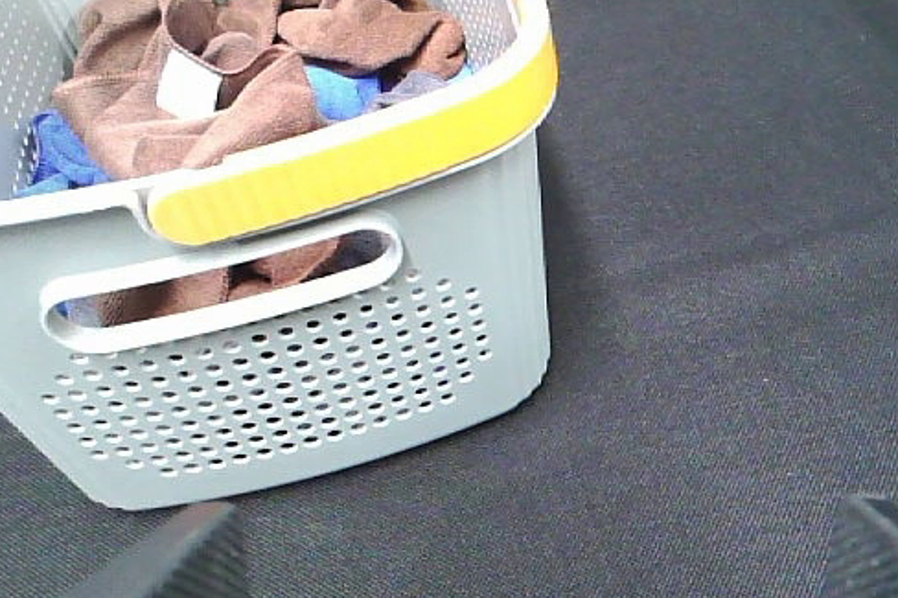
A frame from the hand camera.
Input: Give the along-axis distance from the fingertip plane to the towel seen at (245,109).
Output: 29.6 cm
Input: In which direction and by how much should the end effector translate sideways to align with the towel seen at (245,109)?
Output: left by 11.8 cm
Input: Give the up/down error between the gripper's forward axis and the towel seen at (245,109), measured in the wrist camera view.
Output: up by 2.1 cm
